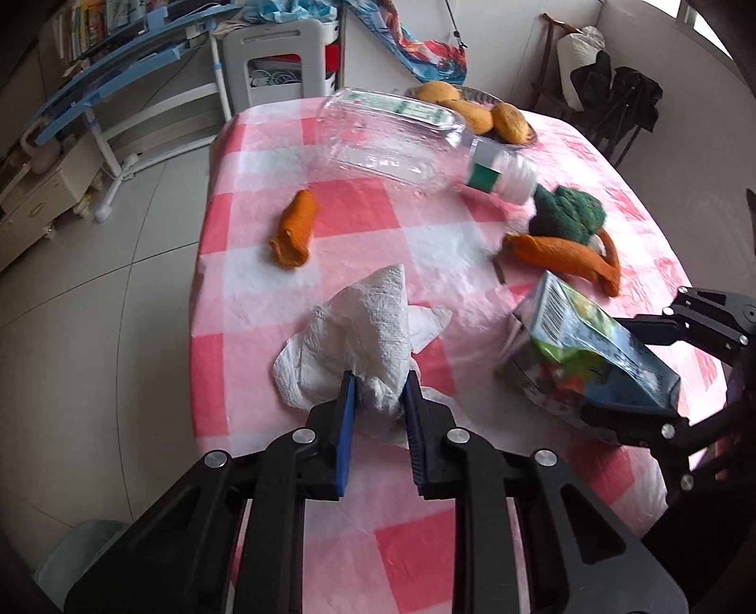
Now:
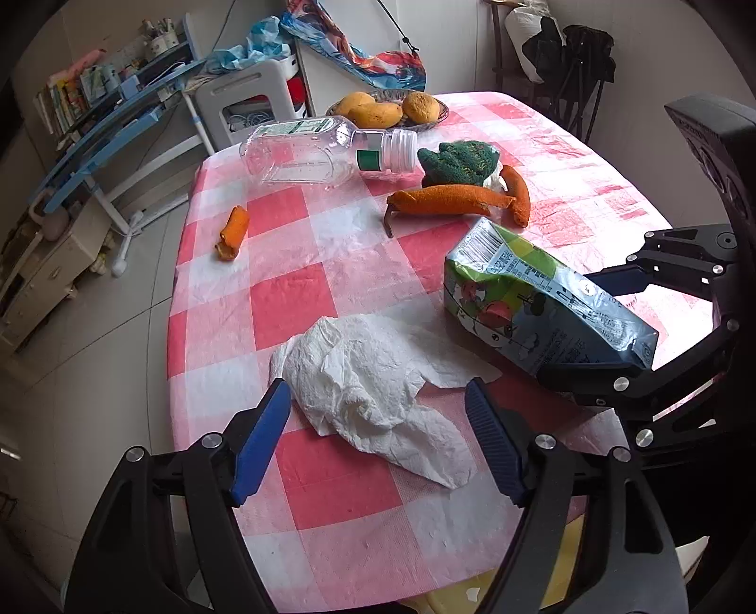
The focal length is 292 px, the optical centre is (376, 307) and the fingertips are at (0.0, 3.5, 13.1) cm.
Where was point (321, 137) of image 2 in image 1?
[434, 131]
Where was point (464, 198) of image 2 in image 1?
[584, 262]
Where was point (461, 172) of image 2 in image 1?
[576, 227]
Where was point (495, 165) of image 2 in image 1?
[601, 226]
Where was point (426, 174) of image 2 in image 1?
[538, 215]
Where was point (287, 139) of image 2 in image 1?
[390, 119]
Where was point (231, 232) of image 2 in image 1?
[298, 228]
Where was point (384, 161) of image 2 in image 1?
[499, 185]
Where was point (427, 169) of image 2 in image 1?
[541, 211]
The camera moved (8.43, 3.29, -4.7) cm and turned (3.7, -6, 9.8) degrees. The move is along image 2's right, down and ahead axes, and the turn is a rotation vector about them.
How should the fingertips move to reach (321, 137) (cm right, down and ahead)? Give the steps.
In image 1: (434, 131)
Lens distortion: too large to triangulate
Depth ≈ 20.8 cm
Right of the camera ≈ -4.5 cm
Down from the camera ≈ -14.0 cm
From the fingertips = (right, down, depth) - fingertips = (-4.5, -14.0, 20.8) - (0.0, 3.5, 13.1) = (-4.5, -17.5, 7.7) cm
Between the fingers? no
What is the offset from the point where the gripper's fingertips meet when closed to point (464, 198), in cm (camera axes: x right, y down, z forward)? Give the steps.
In image 1: (584, 262)
Lens distortion: too large to triangulate
Depth ≈ 19.1 cm
Right of the camera ≈ 6.3 cm
Down from the camera ≈ -7.8 cm
From the fingertips = (right, down, depth) - fingertips = (6.3, -7.8, 19.1) - (0.0, 3.5, 13.1) = (6.3, -11.3, 6.0) cm
Between the fingers? no
